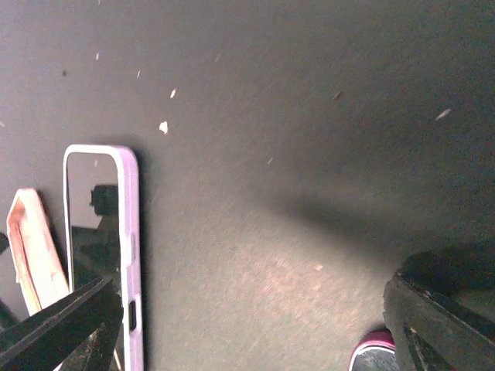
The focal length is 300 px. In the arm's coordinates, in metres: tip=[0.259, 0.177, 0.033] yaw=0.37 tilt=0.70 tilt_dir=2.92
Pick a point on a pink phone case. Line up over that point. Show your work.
Pink phone case: at (128, 174)
Spot straight below the gripper: (294, 266)
Gap right in the image ~ -0.096 m
Gap up in the image ~ 0.034 m
Image right, in the arm's axes = (cos(yaw), sin(yaw)) = (cos(0.37), sin(0.37)) = (0.932, 0.362)
Image up, in the arm's axes = (-sin(yaw), cos(yaw)) = (-0.362, 0.932)
Move = gap right * image right + gap up * image up = -0.096 * (0.932, 0.362) + 0.034 * (-0.362, 0.932) = (-0.102, -0.003) m
Goal = tip + move = (0.259, 0.177) + (-0.102, -0.003) = (0.157, 0.174) m
Distance to move = sqrt((-0.102)**2 + (-0.003)**2) = 0.102 m
Lined up already (within 0.02 m)? 0.102 >= 0.02, so no
